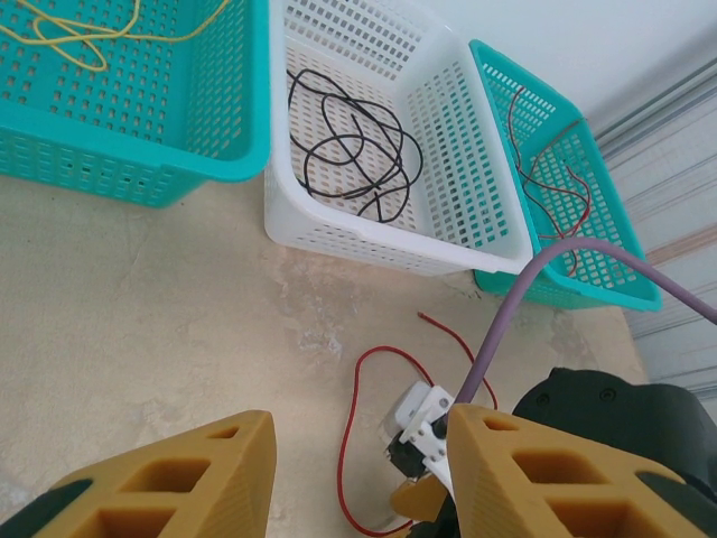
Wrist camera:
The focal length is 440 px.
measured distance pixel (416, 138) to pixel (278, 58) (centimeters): 25.9
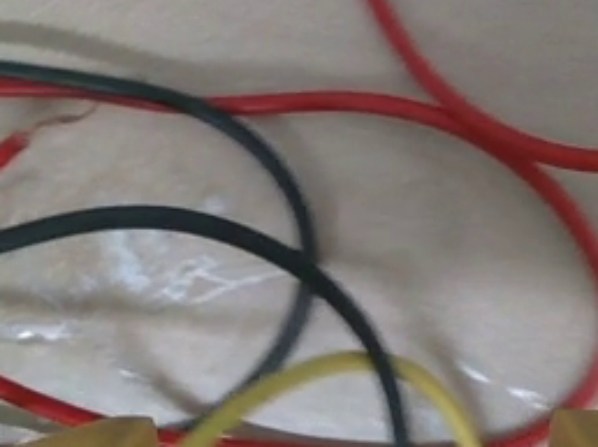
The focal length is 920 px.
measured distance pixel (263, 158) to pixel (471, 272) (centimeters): 3.7
